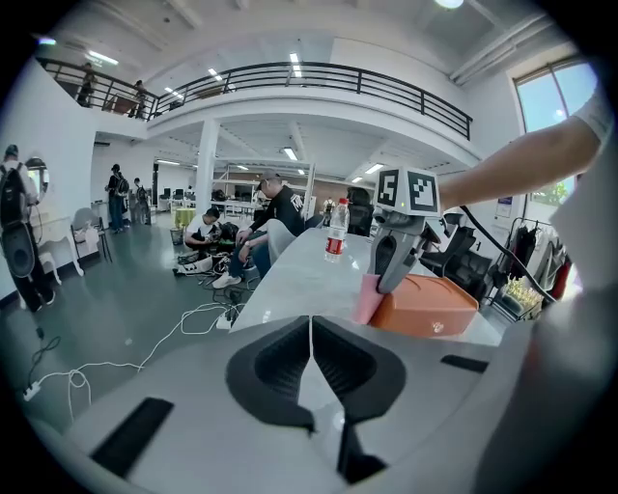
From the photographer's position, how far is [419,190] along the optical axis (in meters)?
0.155

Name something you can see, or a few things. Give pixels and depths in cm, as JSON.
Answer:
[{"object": "box", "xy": [425, 308], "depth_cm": 20.1}, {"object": "cloth", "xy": [369, 298], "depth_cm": 22.0}]

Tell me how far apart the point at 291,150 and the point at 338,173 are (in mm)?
2031

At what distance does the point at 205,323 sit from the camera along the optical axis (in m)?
0.889

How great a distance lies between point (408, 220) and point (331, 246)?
0.326m

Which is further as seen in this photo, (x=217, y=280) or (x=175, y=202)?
(x=175, y=202)

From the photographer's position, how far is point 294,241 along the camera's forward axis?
695 mm

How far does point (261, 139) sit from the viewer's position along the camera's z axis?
341.6 centimetres

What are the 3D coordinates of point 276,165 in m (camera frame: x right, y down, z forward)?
(-0.871, -2.204, 3.607)

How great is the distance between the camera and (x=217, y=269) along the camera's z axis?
5.055 feet

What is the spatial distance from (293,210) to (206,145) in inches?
98.55

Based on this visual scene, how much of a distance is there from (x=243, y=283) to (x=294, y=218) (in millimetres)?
905

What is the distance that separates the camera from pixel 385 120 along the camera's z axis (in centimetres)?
174.1

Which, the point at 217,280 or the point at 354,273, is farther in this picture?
the point at 217,280

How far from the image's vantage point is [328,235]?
0.504m

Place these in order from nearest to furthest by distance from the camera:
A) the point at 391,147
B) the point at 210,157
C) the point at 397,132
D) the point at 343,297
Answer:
the point at 343,297 < the point at 397,132 < the point at 210,157 < the point at 391,147

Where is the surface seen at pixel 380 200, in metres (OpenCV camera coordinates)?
(0.116, -0.075, 0.215)

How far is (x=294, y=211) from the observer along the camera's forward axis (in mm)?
1247
